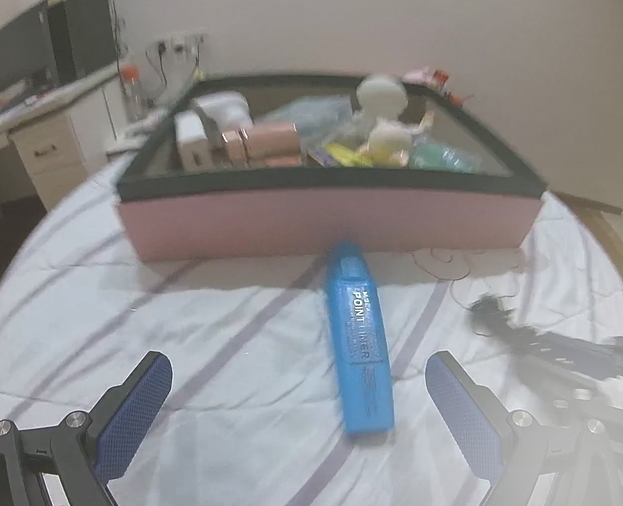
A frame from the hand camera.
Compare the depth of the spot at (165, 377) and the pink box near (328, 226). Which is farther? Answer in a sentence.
From the camera's viewpoint, the farther of the spot at (165, 377) and the pink box near (328, 226) is the pink box near (328, 226).

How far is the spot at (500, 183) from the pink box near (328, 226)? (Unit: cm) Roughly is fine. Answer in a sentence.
As the crow flies, the spot at (500, 183) to the pink box near (328, 226) is 11 cm.

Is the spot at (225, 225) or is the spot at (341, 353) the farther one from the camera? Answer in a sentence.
Depth comparison of the spot at (225, 225) and the spot at (341, 353): the farther is the spot at (225, 225).

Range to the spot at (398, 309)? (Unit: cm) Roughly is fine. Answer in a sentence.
Looking through the camera, the spot at (398, 309) is about 16 cm away.

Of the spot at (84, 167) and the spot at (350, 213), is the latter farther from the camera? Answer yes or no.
No

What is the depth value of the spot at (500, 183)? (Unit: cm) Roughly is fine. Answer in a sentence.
The spot at (500, 183) is at a depth of 16 cm.

